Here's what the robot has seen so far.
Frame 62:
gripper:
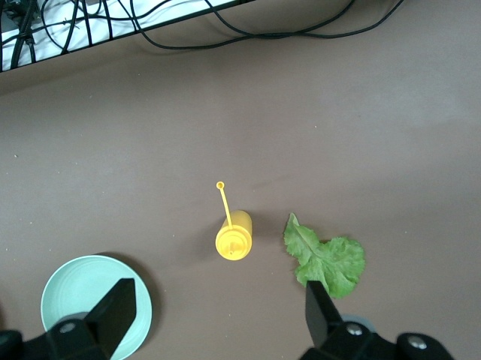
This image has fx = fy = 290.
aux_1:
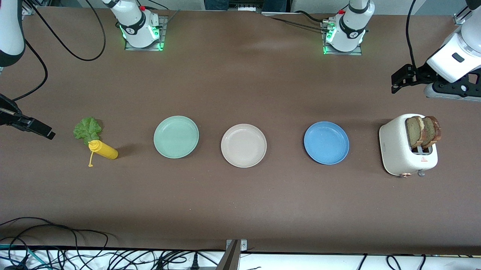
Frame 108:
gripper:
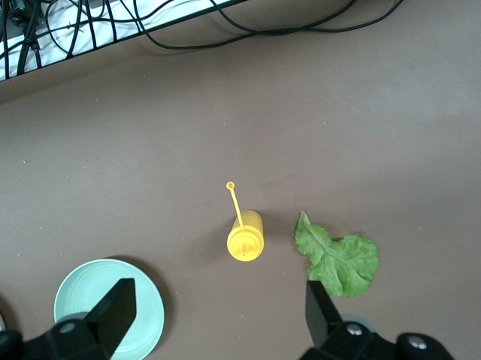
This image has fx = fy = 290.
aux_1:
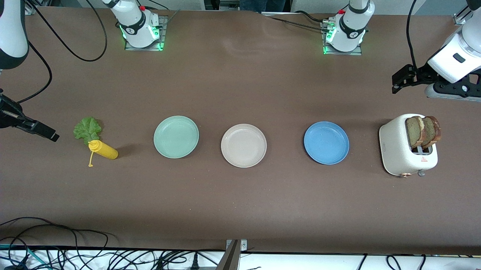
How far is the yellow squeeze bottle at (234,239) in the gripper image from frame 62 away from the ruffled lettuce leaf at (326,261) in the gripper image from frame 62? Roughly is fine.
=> Approximately 22 centimeters
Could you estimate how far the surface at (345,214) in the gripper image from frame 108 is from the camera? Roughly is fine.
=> Approximately 50 centimeters
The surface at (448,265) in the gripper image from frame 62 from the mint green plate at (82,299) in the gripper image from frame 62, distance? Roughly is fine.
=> Approximately 66 centimeters
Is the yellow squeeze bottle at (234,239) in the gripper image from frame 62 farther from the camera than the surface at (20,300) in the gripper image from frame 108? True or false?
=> False
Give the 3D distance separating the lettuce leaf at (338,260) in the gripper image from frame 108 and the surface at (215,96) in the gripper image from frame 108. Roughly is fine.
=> Approximately 35 centimeters
